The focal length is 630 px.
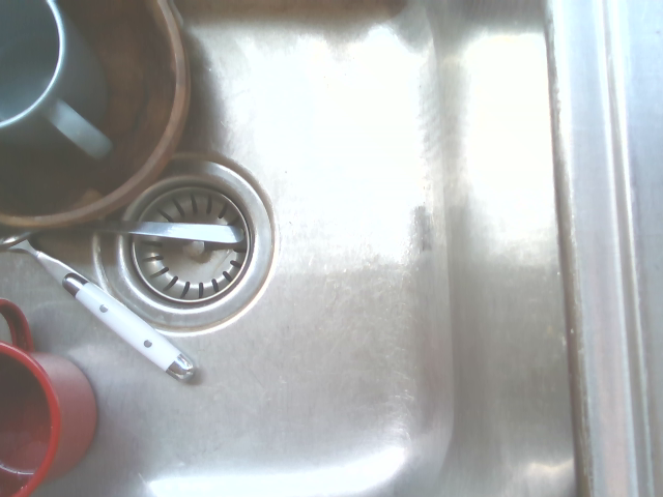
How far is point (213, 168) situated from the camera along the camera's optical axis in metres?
0.428

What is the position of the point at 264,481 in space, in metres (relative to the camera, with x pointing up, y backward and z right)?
(-0.149, -0.394, -0.043)

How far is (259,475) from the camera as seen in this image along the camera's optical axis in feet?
1.299

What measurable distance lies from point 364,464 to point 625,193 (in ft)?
0.795

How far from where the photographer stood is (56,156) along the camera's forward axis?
0.402 metres

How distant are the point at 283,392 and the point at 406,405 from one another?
7.9 centimetres

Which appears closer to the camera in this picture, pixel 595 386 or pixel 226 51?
pixel 595 386

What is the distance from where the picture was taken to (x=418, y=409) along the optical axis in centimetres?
40.2

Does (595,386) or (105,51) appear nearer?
(595,386)

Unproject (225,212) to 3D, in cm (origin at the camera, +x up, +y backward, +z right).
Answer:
(2.1, -43.8, -7.5)

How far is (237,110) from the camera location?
427 mm

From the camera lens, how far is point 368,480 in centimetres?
39.4

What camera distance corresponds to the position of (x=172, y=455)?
39.9 cm

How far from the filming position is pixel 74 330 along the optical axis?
1.337ft

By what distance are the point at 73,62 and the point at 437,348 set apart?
27.4 cm

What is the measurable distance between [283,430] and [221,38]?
0.867 feet

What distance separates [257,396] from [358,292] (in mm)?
93

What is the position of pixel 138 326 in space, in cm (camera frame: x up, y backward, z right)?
(-5.3, -39.9, -12.3)

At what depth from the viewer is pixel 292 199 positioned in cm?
42.0

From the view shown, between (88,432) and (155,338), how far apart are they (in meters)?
0.067
